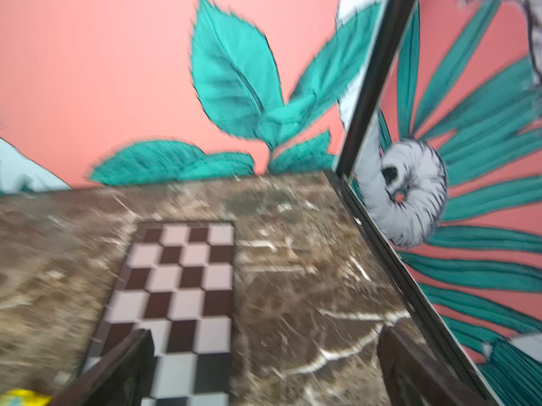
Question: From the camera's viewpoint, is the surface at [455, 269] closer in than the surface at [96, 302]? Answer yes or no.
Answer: No.

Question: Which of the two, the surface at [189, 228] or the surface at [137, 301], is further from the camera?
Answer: surface at [189, 228]

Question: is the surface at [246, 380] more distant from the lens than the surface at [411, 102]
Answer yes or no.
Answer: No.

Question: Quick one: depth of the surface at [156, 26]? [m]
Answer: 0.331

